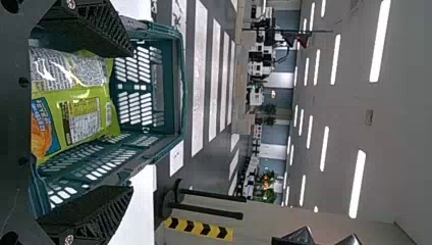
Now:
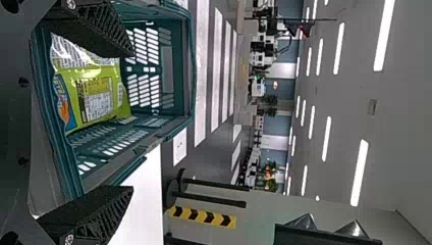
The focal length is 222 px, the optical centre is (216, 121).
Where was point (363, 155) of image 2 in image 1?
[360, 166]
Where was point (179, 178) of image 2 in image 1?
[176, 188]
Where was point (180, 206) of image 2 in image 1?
[176, 218]
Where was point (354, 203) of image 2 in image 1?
[352, 215]
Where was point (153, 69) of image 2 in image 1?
[144, 87]
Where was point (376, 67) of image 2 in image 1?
[372, 79]
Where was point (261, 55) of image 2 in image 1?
[259, 65]
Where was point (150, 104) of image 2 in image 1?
[140, 122]
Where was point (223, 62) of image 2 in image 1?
[221, 72]
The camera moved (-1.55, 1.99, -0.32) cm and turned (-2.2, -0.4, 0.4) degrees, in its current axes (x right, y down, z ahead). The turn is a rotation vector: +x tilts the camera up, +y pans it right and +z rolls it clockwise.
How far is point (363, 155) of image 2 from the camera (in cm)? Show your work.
Same point in image 1: (360, 166)
Lens distortion: small
With the camera's turn undone = (360, 166) rotated by (2.2, 0.4, -0.4) degrees = (361, 156)
Disparity in x = 361 − 363 = -2 px, too small to triangulate
Depth ≈ 370.5 cm
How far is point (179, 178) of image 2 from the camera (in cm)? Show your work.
Same point in image 1: (176, 188)
Lens distortion: small
With the camera's turn undone = (176, 188) rotated by (2.2, 0.4, -0.4) degrees = (178, 179)
Disparity in x = 178 − 179 = -1 px, too small to triangulate
Depth ≈ 284.4 cm
